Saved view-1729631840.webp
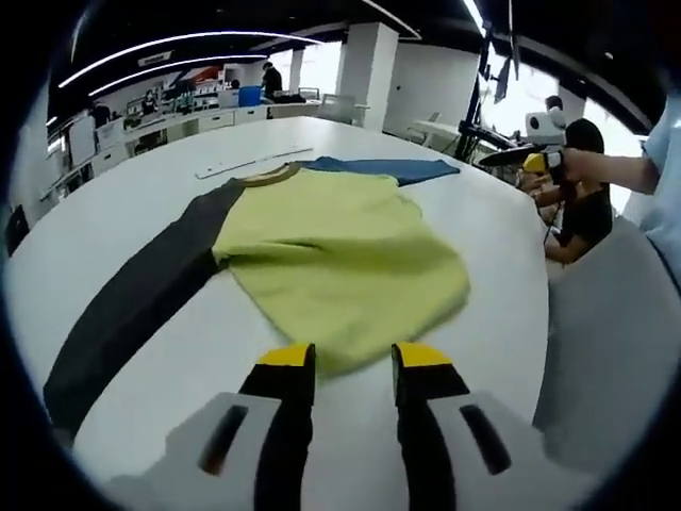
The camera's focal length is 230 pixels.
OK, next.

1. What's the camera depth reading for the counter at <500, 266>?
about 24.4 centimeters
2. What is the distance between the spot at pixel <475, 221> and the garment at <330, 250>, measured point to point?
about 26.0 centimeters
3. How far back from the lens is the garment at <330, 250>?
about 20.5 centimeters
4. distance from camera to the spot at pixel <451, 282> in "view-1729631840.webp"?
about 20.1 centimeters
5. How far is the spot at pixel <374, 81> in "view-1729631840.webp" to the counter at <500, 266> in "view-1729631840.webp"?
about 452.1 centimeters
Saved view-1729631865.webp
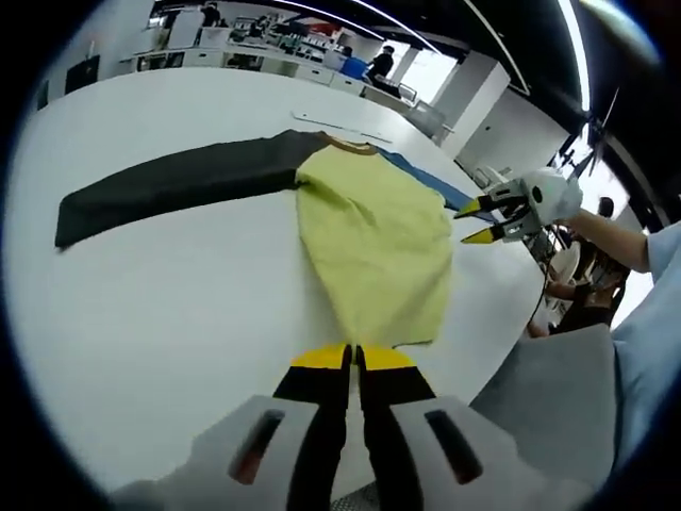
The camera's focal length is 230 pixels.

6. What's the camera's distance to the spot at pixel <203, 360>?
about 11.2 centimeters
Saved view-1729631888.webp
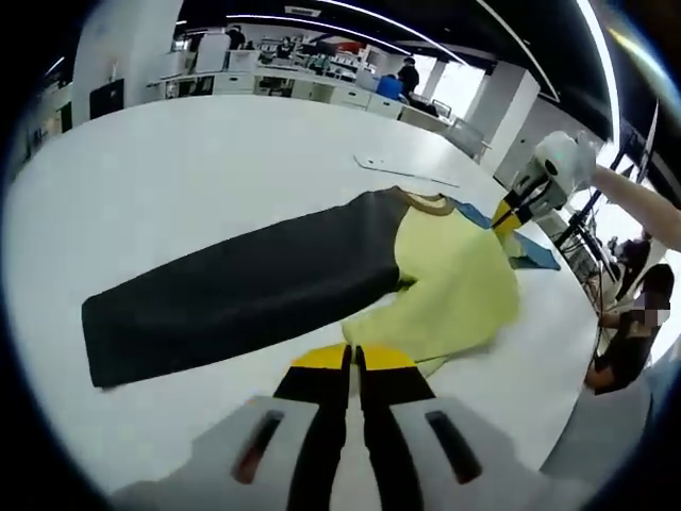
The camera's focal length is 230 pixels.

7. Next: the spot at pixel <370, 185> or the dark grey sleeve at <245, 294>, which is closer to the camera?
the dark grey sleeve at <245, 294>
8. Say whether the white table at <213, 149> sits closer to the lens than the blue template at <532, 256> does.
yes
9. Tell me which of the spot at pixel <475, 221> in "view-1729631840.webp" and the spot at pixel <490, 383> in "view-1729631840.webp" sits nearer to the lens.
the spot at pixel <490, 383> in "view-1729631840.webp"
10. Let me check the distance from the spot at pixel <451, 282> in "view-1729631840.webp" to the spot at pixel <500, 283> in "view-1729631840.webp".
about 8.0 centimeters
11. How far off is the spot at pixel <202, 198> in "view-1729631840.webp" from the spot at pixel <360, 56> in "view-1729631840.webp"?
about 468.5 centimeters
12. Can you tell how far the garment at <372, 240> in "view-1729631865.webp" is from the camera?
about 25.3 centimeters
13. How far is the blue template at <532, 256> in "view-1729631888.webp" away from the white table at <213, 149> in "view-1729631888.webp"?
about 71.6 centimeters
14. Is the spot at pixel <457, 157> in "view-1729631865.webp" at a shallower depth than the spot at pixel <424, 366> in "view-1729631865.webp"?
no
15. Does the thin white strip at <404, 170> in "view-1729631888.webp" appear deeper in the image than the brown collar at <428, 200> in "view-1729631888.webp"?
yes
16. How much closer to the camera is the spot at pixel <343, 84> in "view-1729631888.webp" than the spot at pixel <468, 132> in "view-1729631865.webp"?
176.0 centimeters
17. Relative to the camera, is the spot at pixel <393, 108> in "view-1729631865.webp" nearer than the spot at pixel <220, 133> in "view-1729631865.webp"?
no
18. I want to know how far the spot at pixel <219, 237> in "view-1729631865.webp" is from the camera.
about 17.6 centimeters
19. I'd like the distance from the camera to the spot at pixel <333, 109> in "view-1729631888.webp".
about 74.3 centimeters
